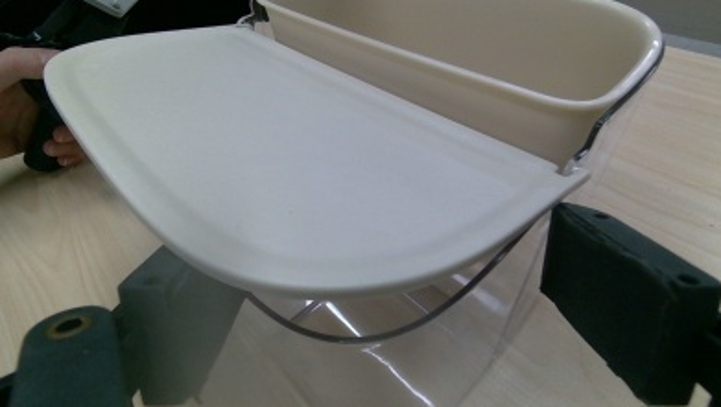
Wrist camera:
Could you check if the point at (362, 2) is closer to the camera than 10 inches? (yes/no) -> Yes.
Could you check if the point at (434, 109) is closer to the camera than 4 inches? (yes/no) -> No.
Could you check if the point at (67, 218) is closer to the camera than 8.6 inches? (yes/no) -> No.
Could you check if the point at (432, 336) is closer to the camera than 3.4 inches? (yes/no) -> No.
